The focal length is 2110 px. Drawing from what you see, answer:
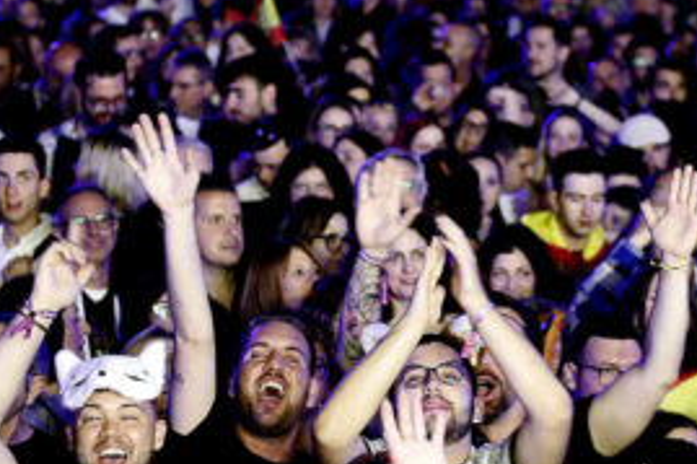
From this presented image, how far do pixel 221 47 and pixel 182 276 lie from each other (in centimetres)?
468

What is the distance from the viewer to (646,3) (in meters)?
11.9

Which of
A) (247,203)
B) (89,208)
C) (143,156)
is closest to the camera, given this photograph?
(143,156)

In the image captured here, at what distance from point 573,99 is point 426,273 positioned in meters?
5.29

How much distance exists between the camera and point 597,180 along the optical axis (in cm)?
764

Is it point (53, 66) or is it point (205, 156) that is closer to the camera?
point (205, 156)

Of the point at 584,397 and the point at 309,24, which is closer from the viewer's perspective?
the point at 584,397

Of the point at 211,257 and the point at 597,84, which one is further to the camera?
the point at 597,84

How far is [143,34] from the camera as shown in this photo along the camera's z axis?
1025cm

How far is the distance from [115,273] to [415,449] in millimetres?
3216

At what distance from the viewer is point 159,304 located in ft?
20.5

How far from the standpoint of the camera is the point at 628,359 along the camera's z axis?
570 centimetres

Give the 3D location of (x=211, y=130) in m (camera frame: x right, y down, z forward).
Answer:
(-0.54, -0.40, 8.46)

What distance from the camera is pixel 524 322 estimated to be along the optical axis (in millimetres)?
5917

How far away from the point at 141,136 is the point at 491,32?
5834 millimetres

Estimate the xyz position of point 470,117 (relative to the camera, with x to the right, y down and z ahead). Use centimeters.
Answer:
(50, -47, 872)

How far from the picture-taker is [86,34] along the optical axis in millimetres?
10000

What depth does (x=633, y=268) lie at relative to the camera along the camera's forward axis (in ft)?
22.6

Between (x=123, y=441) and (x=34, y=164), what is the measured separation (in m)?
2.42

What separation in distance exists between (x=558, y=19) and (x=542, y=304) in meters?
4.22

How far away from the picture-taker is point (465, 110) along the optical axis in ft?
30.0

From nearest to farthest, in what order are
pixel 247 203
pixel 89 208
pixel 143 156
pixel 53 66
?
pixel 143 156 < pixel 89 208 < pixel 247 203 < pixel 53 66

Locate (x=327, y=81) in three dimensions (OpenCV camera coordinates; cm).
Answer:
(-9, -64, 909)
